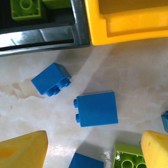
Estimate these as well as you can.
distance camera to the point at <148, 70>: 16 cm
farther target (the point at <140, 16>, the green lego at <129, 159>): The green lego at <129, 159>
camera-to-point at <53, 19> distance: 17 cm
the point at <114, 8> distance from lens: 16 cm
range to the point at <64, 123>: 18 cm
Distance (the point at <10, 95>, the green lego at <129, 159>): 16 cm
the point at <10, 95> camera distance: 19 cm
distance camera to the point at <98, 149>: 17 cm
